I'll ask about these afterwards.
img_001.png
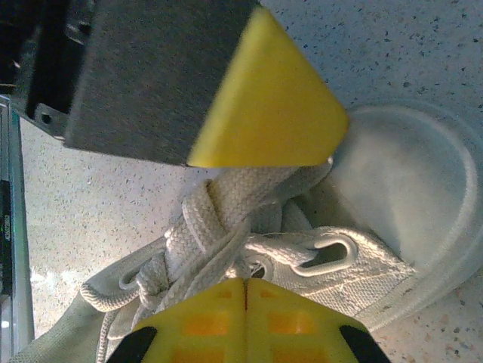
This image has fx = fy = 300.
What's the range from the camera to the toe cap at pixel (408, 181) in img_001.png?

~9.7 cm

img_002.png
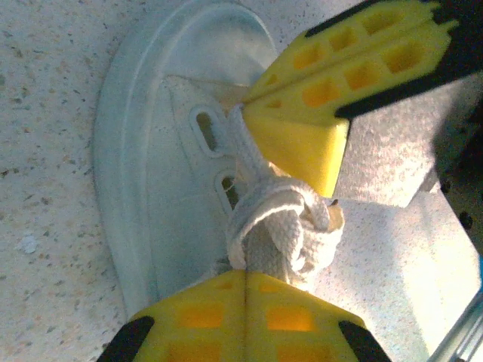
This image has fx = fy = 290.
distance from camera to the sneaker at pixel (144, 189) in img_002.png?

~11.9 cm

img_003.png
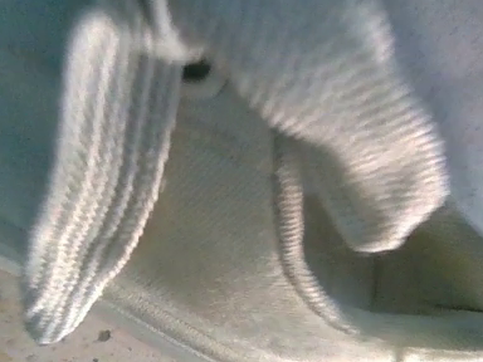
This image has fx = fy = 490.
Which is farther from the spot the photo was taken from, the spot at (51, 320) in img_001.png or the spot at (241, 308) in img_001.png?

The spot at (51, 320) in img_001.png

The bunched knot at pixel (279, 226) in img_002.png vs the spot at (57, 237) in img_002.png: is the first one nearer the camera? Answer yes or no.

Yes

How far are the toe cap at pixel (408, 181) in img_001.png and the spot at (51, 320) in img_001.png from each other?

~35.0 cm

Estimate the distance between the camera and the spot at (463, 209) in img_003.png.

~27.0 cm

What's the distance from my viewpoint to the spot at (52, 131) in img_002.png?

~13.4 cm

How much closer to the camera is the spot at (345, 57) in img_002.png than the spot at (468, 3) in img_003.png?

20.7 cm

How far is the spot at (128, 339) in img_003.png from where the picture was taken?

~15.2 cm

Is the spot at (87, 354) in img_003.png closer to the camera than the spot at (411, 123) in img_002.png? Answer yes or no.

No

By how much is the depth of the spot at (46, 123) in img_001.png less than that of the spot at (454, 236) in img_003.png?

3.8 cm

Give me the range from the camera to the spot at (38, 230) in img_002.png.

~13.1 cm

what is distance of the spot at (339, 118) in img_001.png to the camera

~8.1 cm

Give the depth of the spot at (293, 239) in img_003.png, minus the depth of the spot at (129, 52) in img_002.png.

-4.3 cm

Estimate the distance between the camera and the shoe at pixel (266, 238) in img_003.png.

~8.6 cm

